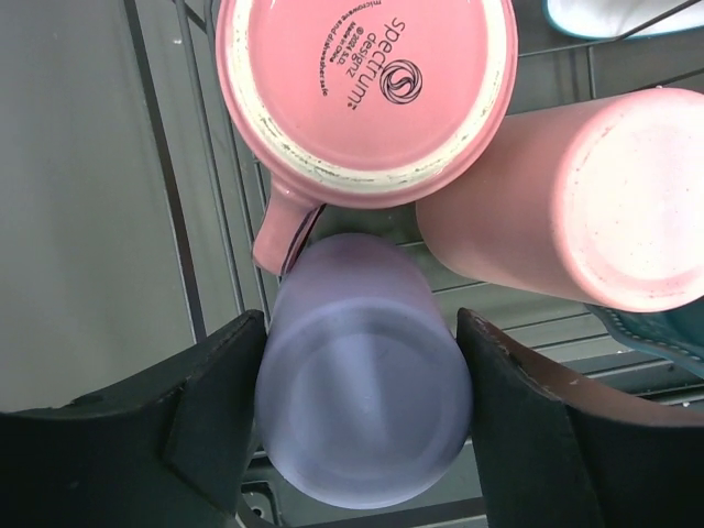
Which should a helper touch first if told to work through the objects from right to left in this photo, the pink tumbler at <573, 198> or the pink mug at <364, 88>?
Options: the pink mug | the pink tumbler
the pink tumbler
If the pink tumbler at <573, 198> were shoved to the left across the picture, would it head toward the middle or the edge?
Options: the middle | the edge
the middle
